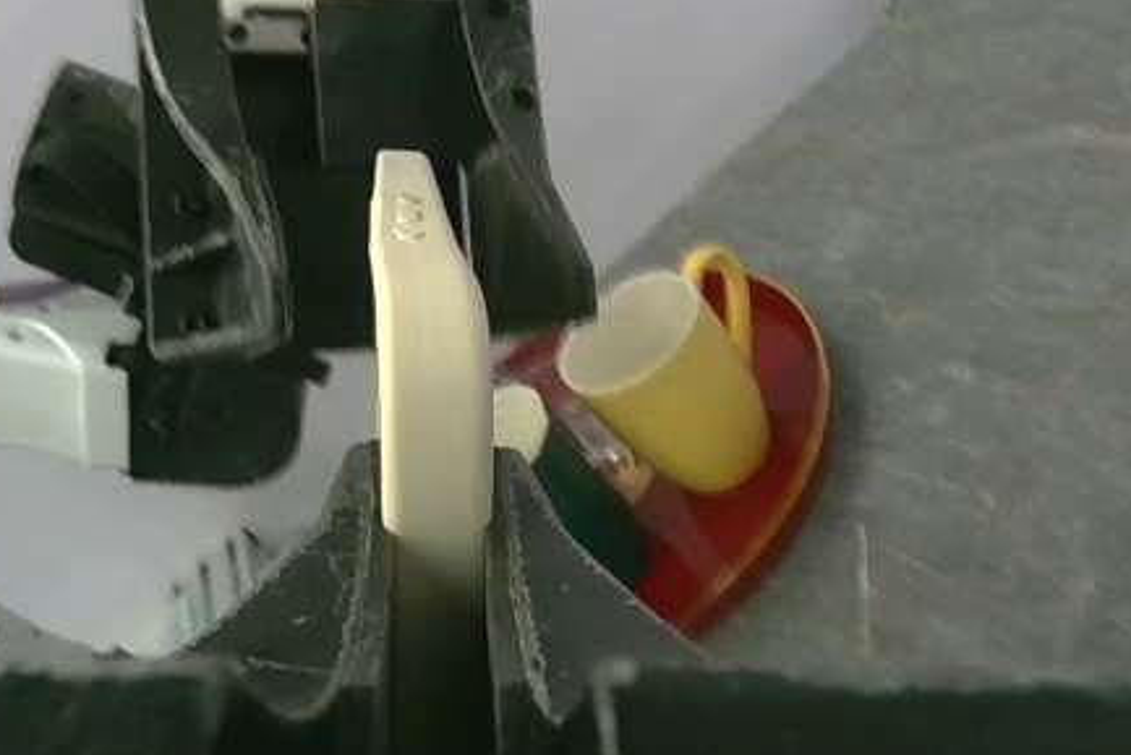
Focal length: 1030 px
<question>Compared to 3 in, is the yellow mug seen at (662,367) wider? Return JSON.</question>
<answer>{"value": true}</answer>
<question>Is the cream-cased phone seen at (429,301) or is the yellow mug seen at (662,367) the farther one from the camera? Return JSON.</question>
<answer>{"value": "yellow mug"}</answer>
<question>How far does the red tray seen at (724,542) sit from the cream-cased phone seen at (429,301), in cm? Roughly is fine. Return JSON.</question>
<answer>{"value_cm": 44}</answer>
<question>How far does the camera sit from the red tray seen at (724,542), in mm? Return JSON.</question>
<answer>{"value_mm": 520}</answer>
